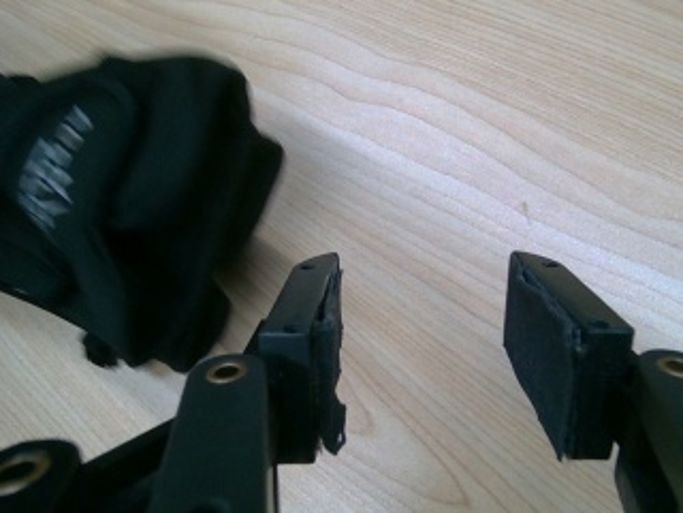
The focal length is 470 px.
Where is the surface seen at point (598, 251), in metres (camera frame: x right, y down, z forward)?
(0.096, -0.002, 0.165)

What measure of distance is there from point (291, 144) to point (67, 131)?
9.5 cm

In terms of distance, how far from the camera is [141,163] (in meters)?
0.144

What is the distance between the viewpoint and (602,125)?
181 mm

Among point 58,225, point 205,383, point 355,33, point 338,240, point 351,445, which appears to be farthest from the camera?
point 355,33

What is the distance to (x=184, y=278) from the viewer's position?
6.31 inches

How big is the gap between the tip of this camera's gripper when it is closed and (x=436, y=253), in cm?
7.2

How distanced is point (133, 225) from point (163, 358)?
0.163ft

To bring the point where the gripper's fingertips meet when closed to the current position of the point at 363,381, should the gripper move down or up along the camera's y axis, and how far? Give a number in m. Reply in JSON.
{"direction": "down", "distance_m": 0.040}

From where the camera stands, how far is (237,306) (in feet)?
0.638

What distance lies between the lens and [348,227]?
194 mm

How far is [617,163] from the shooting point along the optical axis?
17.4cm

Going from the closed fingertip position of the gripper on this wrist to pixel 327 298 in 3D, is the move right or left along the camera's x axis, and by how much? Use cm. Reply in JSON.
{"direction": "left", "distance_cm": 2.2}

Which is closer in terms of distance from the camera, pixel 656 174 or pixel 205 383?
pixel 205 383

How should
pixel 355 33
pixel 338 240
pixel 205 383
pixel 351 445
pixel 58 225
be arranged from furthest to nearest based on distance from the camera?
pixel 355 33, pixel 338 240, pixel 351 445, pixel 58 225, pixel 205 383

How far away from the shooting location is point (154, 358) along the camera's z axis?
166 mm

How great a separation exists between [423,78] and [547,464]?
0.166 metres

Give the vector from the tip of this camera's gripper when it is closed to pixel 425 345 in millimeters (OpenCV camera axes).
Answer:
(12, 26, 59)

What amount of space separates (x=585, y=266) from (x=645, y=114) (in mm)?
72

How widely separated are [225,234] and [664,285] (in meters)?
0.157

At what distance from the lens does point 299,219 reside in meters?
0.201

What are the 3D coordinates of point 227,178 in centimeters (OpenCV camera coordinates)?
(-3.7, -2.6, 15.7)

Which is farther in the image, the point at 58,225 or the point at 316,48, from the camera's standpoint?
the point at 316,48

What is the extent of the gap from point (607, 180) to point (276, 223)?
0.447 feet

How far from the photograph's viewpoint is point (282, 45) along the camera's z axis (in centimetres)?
23.7

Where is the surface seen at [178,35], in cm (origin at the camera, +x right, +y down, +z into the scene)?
(-8.8, -12.0, 25.9)
